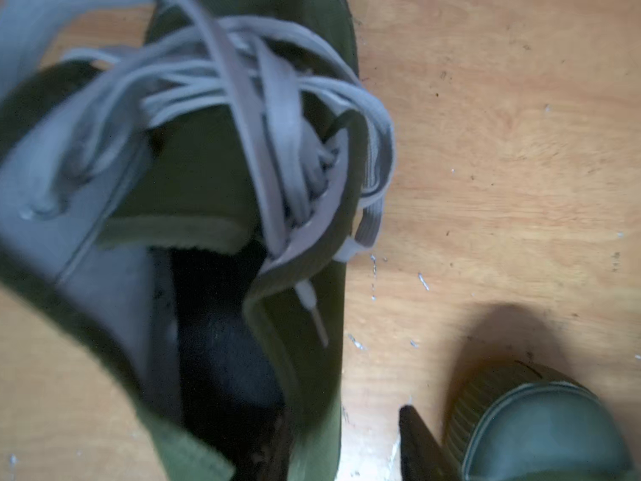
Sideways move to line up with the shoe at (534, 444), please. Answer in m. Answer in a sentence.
It's 0.093 metres to the right.

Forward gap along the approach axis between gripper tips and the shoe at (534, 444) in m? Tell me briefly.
0.020 metres forward.

